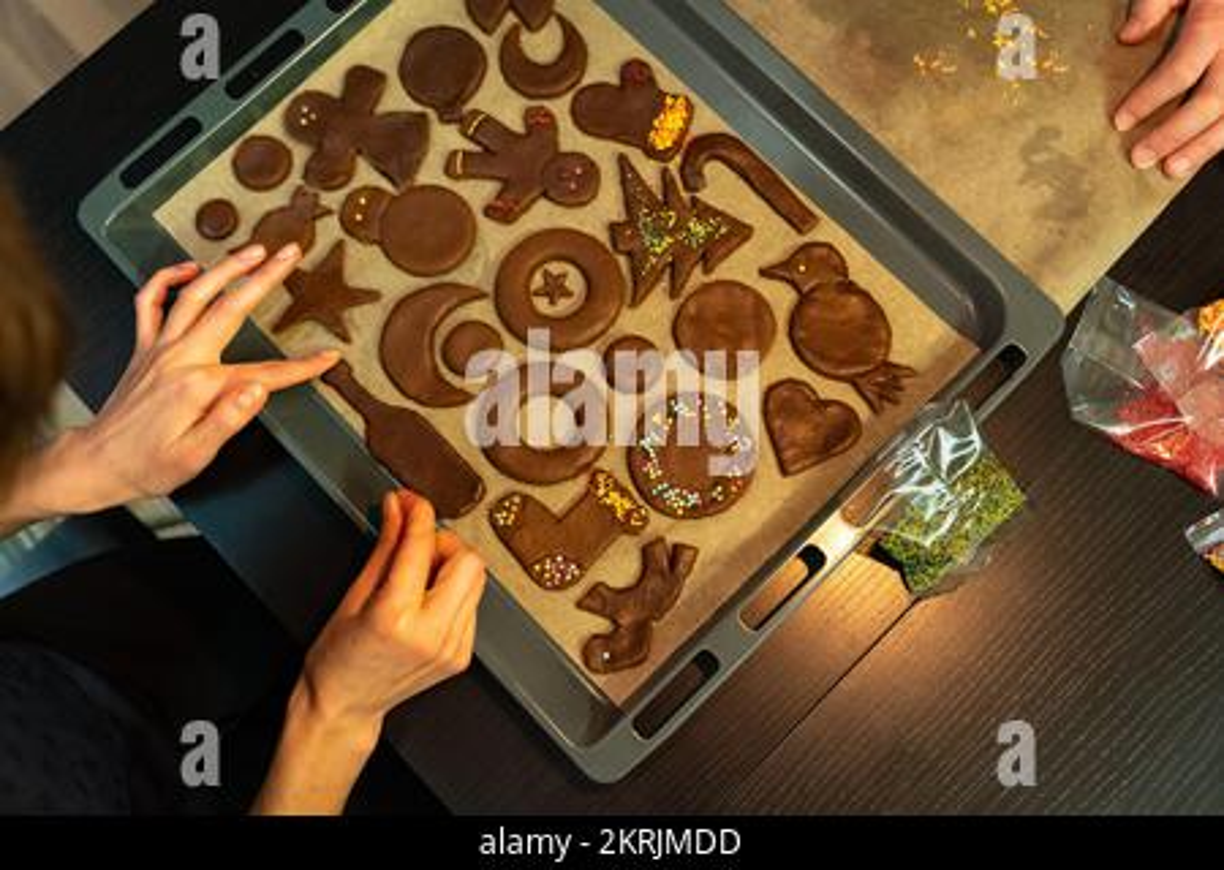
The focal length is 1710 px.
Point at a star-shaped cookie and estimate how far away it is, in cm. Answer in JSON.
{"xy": [325, 294], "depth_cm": 98.0}
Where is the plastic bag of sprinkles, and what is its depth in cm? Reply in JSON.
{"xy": [945, 501], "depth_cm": 93.0}
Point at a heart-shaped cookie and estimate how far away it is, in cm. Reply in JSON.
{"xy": [806, 425], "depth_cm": 97.1}
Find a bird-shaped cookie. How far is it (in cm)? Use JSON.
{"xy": [841, 324], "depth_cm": 98.1}
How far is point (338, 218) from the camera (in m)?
0.993
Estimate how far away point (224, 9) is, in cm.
99.6
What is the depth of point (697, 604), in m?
0.956
